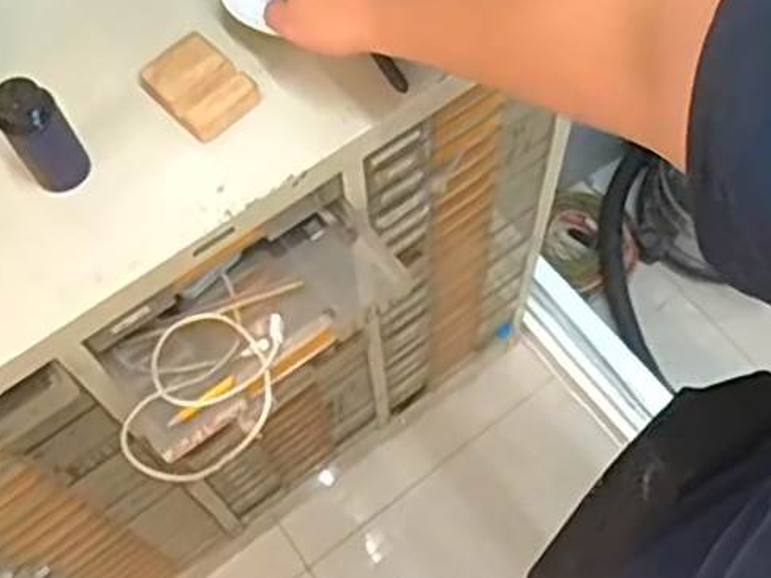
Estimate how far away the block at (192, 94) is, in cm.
73.0
